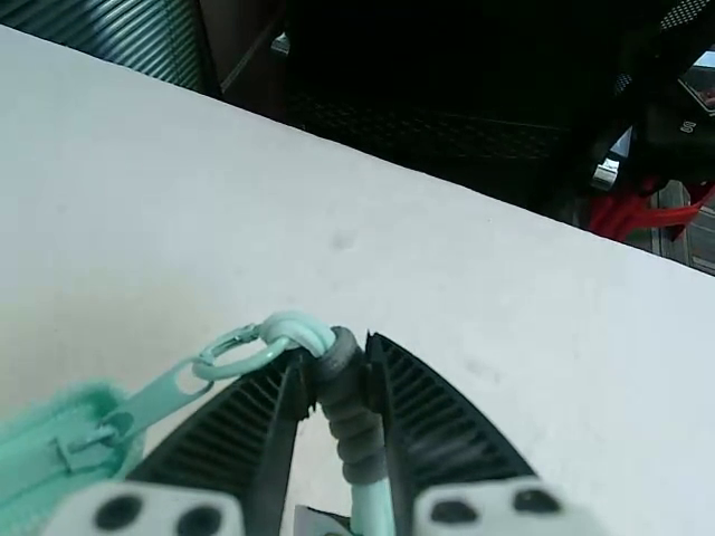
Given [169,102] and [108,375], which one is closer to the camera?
[108,375]

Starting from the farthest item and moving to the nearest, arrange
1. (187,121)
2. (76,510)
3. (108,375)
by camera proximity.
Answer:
(187,121)
(108,375)
(76,510)

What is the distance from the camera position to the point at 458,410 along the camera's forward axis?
10.4 centimetres

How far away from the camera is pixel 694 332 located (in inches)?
15.61

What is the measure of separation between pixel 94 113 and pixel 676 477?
0.515m

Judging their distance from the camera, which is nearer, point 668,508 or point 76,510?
point 76,510

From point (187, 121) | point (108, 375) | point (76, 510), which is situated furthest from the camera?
point (187, 121)

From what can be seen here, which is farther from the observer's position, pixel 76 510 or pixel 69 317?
pixel 69 317

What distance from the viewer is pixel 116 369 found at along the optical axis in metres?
0.309

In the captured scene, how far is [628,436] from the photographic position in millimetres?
341

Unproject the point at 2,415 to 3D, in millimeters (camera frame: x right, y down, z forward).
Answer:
(-207, 84, 284)

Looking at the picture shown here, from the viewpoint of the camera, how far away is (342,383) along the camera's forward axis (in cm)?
13.6

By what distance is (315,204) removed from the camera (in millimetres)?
403

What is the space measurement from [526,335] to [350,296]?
0.133 metres

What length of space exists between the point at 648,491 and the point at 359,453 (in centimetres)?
27.0

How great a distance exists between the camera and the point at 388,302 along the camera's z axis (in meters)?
0.365

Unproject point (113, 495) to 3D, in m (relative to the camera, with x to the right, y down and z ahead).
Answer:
(-0.038, 0.034, 0.075)

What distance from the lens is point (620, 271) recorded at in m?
0.417

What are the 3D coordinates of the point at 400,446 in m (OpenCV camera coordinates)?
(0.006, 0.033, 0.094)

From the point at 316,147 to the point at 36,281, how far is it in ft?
0.762

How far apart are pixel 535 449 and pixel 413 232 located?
17.9cm

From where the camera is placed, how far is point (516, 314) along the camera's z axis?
0.378 meters

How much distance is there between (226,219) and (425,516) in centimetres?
33.8
